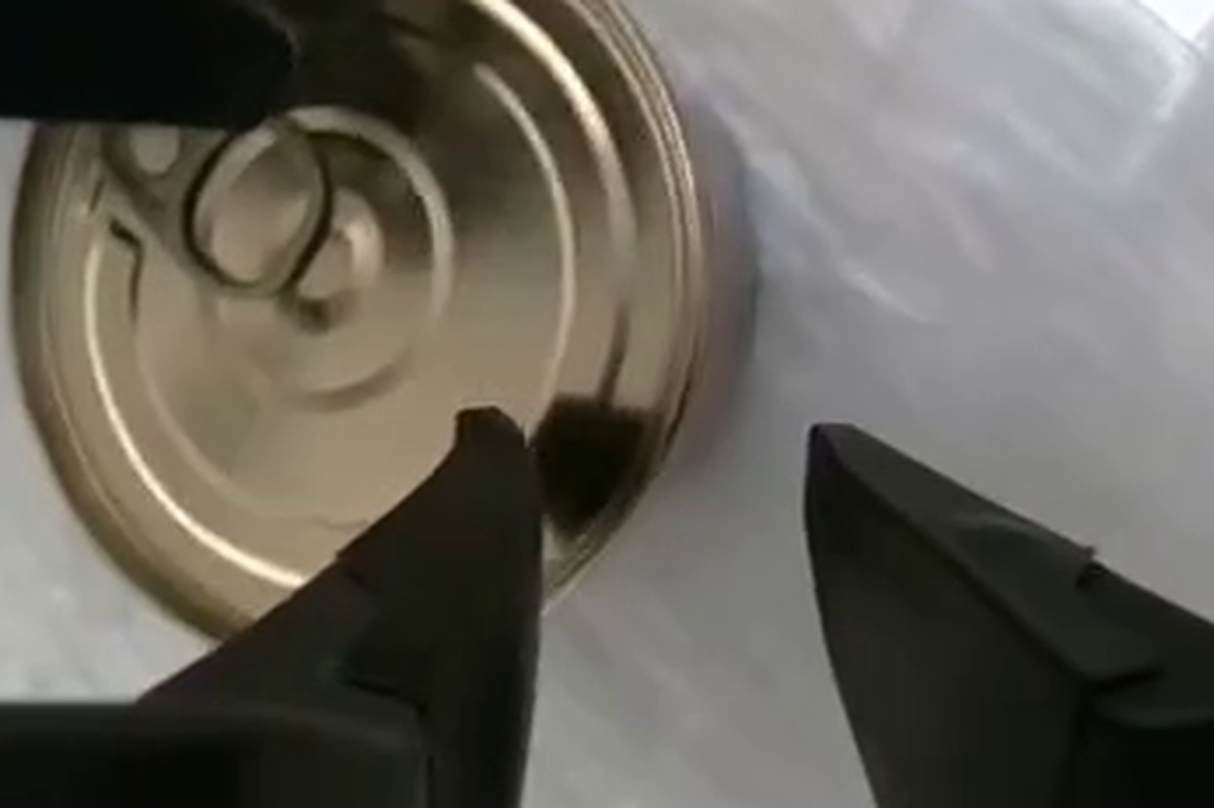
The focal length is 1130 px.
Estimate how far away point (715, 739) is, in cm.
14.9
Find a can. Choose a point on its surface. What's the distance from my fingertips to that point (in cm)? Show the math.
Where the fingertips would meet: pixel (679, 462), depth: about 10.9 cm
Can: pixel (449, 246), depth: about 11.6 cm
Ahead = object depth - fingertip depth = 11.6 - 10.9 = 0.7 cm
Right of the fingertips: about -2.3 cm
Down from the fingertips: about -2.1 cm
Distance = sqrt(ahead^2 + right^2 + down^2) = sqrt(0.7^2 + (-2.3)^2 + (-2.1)^2) = 3.2 cm
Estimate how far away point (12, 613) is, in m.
0.193
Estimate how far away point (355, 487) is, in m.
0.121
